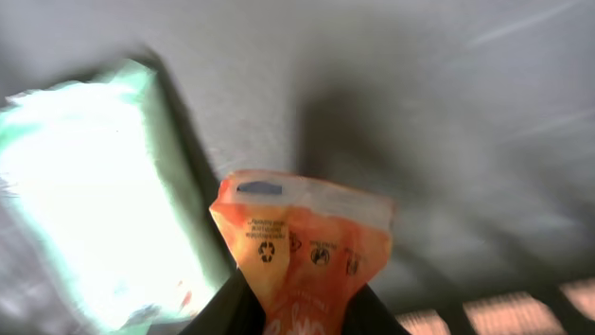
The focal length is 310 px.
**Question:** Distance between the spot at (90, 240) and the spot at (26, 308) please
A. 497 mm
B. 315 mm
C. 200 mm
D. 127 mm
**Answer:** D

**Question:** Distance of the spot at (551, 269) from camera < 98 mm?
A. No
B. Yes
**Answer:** A

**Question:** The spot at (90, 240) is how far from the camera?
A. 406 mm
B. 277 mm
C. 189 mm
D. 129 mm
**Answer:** D

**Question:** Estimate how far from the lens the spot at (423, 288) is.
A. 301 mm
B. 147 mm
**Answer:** B

